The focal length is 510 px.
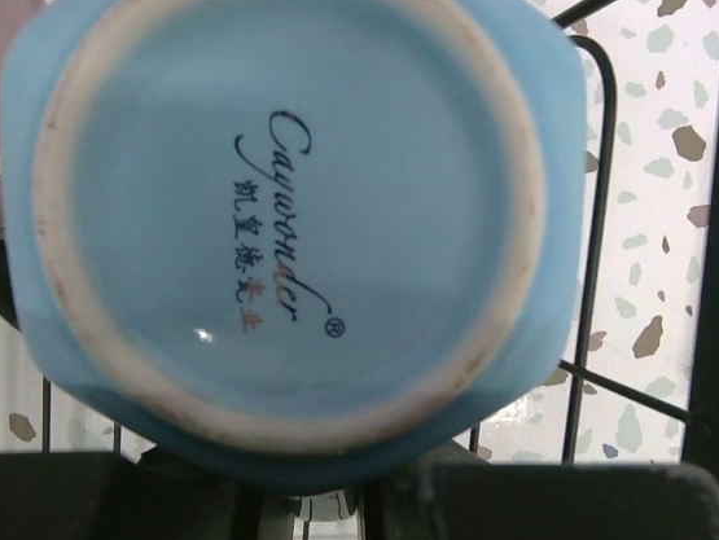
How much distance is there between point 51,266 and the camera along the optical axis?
6.3 centimetres

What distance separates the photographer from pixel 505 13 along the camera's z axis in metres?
0.064

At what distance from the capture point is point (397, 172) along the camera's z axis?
0.065m

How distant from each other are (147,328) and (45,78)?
0.111ft

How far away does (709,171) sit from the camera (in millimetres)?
260

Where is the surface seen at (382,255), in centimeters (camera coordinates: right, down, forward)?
(0.3, -0.2, 6.5)

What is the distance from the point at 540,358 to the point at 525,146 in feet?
0.093

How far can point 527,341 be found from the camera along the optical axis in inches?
2.67

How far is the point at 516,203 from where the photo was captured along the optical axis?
6.5cm

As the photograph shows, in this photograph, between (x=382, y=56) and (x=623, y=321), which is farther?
(x=623, y=321)

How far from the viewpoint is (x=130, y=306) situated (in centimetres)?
6.4

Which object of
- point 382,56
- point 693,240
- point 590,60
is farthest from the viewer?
point 693,240

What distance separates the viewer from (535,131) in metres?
0.065

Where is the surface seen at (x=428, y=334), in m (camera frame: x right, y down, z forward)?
(0.009, 0.008, 0.065)

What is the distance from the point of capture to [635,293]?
0.260 metres

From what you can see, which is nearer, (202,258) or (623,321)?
(202,258)

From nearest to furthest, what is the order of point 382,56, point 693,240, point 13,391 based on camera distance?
point 382,56
point 13,391
point 693,240

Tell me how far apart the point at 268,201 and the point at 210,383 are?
0.080 ft

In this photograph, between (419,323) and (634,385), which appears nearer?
(419,323)

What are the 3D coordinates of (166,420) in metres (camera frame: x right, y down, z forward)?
(-0.024, 0.019, 0.063)

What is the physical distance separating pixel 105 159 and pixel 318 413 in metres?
0.042

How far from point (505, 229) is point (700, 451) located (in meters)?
0.070
